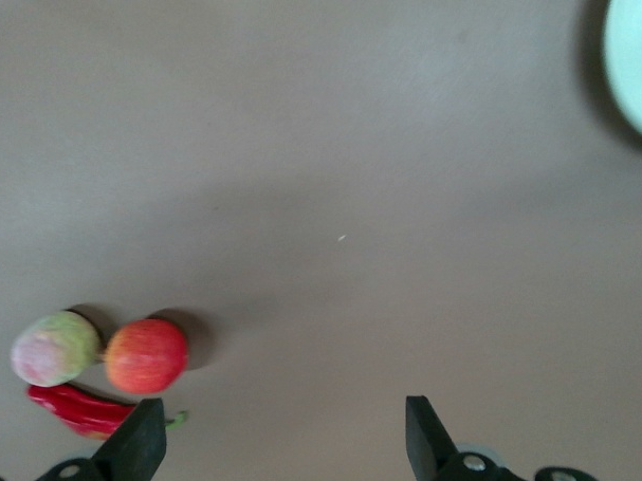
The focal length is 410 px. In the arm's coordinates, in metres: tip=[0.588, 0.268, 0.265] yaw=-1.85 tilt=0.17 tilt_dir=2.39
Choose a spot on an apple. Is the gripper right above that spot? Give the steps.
Apple: at (146, 353)
Spot straight below the gripper: (319, 245)
Offset right in the image ≈ -0.167 m
Offset up in the image ≈ -0.096 m
Image right, in the arm's axes = (cos(yaw), sin(yaw)) = (cos(-1.85), sin(-1.85)) = (-0.276, -0.961)
Image up, in the arm's axes = (-sin(yaw), cos(yaw)) = (0.961, -0.276)
Move = offset right × image right + offset up × image up = -0.167 × (-0.276, -0.961) + (-0.096) × (0.961, -0.276) = (-0.046, 0.187) m
Goal = tip + move = (0.588, 0.268) + (-0.046, 0.187) = (0.542, 0.455) m
Length of the move = √((-0.046)² + 0.187²) = 0.193 m
Lined up (within 0.02 m)? 0.193 ≥ 0.02, so no
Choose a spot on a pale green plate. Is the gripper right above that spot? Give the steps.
Pale green plate: at (625, 32)
Spot straight below the gripper: (319, 245)
Offset right in the image ≈ 0.264 m
Offset up in the image ≈ 0.190 m
Image right, in the arm's axes = (cos(yaw), sin(yaw)) = (cos(-1.85), sin(-1.85)) = (-0.276, -0.961)
Image up, in the arm's axes = (-sin(yaw), cos(yaw)) = (0.961, -0.276)
Move = offset right × image right + offset up × image up = 0.264 × (-0.276, -0.961) + 0.190 × (0.961, -0.276) = (0.110, -0.306) m
Goal = tip + move = (0.588, 0.268) + (0.110, -0.306) = (0.698, -0.038) m
Length of the move = √(0.110² + (-0.306)²) = 0.325 m
Lined up (within 0.02 m)? 0.325 ≥ 0.02, so no
